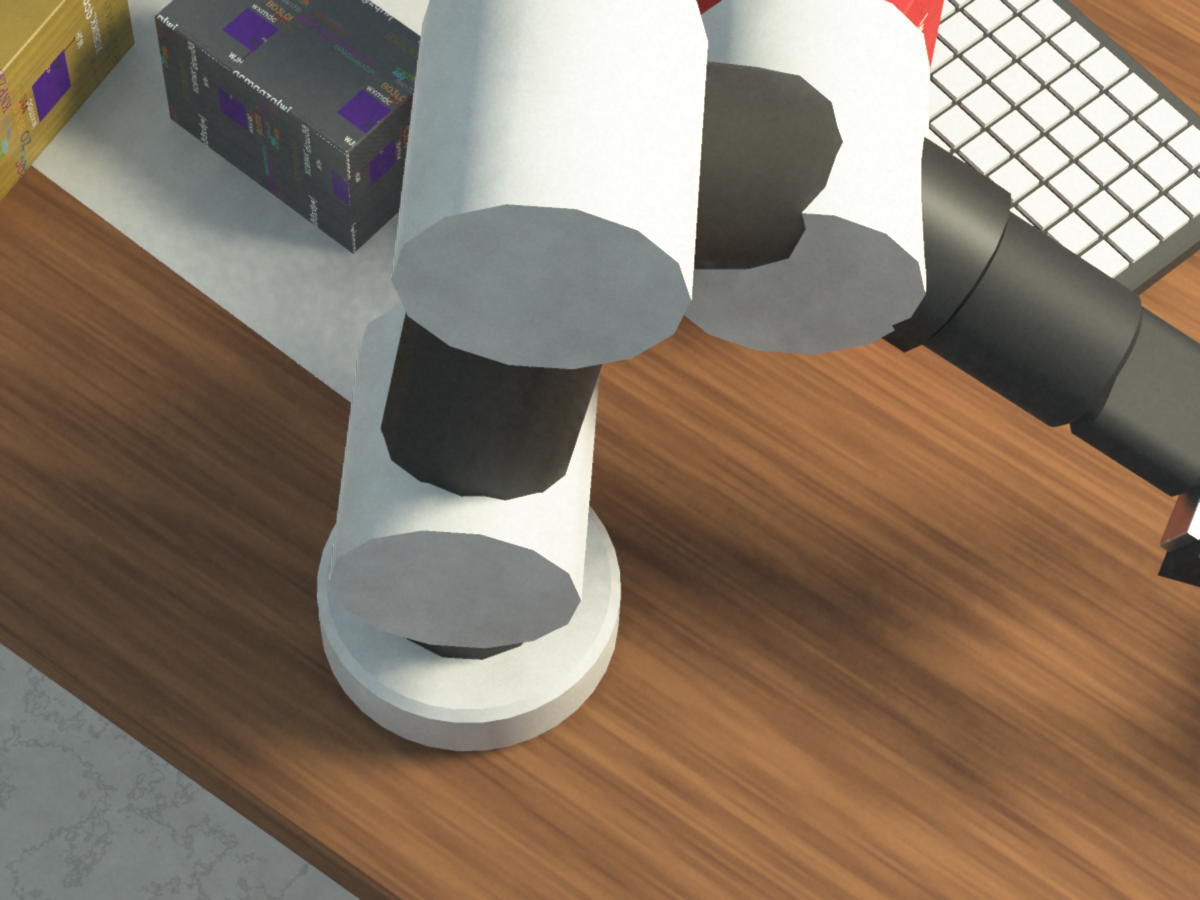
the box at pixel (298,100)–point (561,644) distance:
0.3 m.
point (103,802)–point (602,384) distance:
1.0 m.
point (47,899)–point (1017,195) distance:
1.1 m.
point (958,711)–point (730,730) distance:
0.1 m.
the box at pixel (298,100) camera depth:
1.3 m.
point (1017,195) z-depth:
1.4 m.
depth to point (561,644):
1.2 m.
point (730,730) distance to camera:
1.3 m.
